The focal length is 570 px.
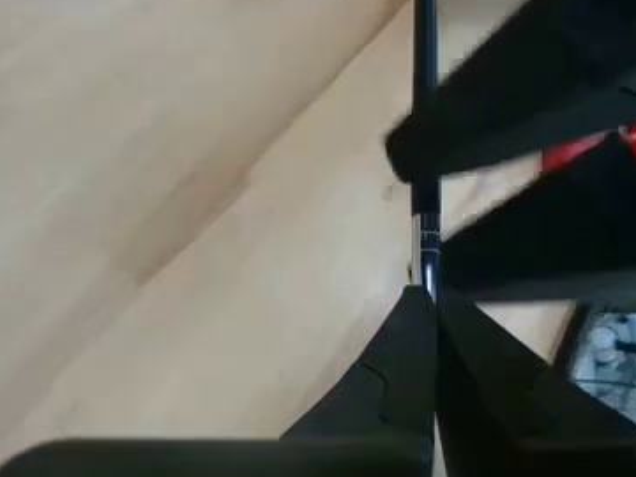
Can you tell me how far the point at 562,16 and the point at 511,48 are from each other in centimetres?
1.0

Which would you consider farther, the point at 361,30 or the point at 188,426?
the point at 361,30

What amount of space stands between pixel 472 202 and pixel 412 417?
1.198ft

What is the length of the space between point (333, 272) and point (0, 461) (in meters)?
0.165

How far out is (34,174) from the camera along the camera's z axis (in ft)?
0.655

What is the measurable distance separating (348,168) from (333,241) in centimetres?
4.0

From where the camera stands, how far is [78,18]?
206 millimetres

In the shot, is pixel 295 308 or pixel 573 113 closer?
pixel 573 113

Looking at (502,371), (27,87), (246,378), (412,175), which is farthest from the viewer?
(246,378)

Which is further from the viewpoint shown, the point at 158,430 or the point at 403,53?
the point at 403,53

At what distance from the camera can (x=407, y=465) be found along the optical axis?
0.034m

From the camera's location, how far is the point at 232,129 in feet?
0.834

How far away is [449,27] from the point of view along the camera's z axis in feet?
1.206

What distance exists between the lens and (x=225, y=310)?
0.258 meters

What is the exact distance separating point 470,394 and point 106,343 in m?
0.178

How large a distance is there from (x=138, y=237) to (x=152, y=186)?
2.0 cm

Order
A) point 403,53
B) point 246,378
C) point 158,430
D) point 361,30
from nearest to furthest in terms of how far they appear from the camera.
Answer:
point 158,430 < point 246,378 < point 361,30 < point 403,53

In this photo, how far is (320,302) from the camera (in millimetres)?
301

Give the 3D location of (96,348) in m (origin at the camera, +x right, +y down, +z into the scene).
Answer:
(-0.080, 0.040, 0.218)

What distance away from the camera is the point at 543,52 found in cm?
9.4

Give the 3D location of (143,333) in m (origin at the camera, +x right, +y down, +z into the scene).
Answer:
(-0.066, 0.037, 0.231)

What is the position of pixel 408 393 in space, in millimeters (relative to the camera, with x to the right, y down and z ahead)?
(11, 18, 66)

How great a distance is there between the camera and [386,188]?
0.334m
